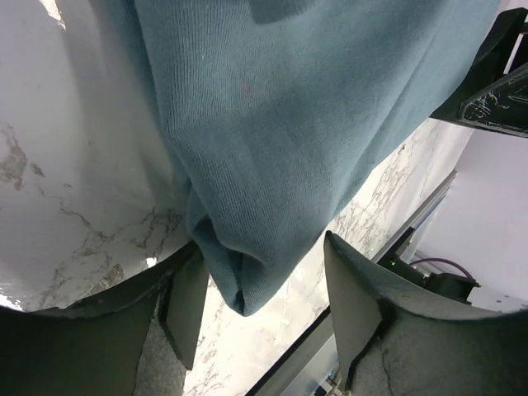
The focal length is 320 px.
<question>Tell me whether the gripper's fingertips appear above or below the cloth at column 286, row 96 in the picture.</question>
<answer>below</answer>
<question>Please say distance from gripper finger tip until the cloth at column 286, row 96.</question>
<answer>~2.6in</answer>
